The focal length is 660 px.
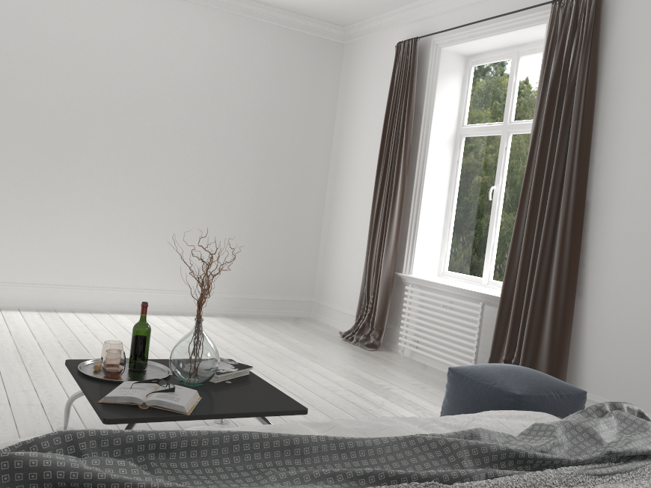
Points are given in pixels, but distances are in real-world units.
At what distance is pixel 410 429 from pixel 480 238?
151 inches

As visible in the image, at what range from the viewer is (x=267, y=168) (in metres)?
6.60

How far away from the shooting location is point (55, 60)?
5506mm

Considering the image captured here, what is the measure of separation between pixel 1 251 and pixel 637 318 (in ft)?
15.7

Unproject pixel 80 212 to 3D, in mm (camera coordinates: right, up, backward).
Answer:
(-2141, 271, -5732)

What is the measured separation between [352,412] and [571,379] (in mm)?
1458

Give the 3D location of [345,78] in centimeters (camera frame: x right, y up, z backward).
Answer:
(20, 170, -684)

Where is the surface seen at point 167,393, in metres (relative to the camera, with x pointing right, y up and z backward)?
(-0.60, -0.57, -2.51)

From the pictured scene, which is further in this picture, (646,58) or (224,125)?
(224,125)

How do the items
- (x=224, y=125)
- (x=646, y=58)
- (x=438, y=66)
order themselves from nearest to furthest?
1. (x=646, y=58)
2. (x=438, y=66)
3. (x=224, y=125)

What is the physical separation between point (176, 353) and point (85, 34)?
12.9 feet

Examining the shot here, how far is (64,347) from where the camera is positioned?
442 centimetres

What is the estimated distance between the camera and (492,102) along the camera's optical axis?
5.51m

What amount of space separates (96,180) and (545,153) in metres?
3.72

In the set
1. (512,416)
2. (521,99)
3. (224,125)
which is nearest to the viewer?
(512,416)

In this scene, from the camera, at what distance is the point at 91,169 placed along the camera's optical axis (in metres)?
5.74

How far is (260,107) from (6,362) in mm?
3549

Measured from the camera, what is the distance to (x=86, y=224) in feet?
18.9

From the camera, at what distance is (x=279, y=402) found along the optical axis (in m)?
2.72

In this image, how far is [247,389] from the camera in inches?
112

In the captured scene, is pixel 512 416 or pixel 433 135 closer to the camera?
pixel 512 416

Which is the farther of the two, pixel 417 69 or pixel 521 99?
pixel 417 69

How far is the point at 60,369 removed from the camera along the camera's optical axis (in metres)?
3.89
